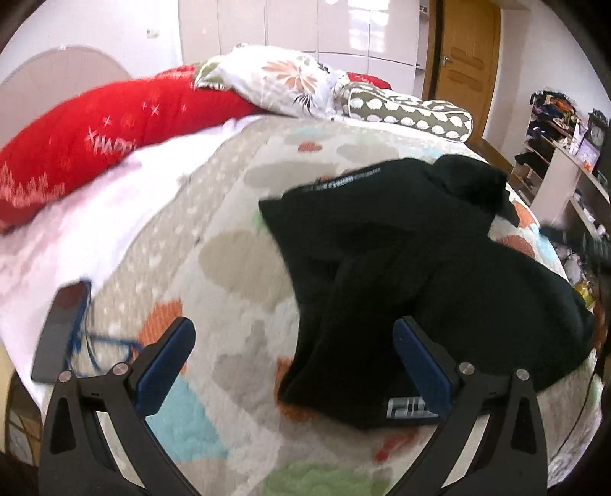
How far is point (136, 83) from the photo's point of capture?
408 millimetres

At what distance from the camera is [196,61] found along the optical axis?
1574 mm

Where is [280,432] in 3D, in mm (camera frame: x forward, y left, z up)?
(129, 9, -130)

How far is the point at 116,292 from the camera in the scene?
0.695 ft

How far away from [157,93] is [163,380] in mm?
650

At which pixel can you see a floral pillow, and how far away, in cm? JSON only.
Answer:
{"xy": [283, 79], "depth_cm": 51.2}

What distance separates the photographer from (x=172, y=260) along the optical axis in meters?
0.245

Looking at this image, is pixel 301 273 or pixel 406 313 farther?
pixel 301 273

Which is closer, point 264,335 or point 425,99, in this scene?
point 264,335

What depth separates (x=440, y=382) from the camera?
0.198 ft

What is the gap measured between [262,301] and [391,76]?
216.3 cm

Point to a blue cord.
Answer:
(114, 341)

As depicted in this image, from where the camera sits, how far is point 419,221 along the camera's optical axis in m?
0.263

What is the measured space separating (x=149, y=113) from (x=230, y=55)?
0.957ft

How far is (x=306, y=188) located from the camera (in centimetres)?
31.9

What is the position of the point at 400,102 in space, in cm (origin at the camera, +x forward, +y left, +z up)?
(53.4, -30.9, 42.7)

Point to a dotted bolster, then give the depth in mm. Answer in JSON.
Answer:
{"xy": [408, 110], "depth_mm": 519}

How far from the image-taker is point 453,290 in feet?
0.608

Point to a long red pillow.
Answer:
[94, 141]

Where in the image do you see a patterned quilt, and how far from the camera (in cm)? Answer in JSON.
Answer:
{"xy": [214, 243], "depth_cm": 26.1}

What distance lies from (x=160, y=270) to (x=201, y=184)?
17.5cm

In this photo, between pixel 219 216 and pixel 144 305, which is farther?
pixel 219 216
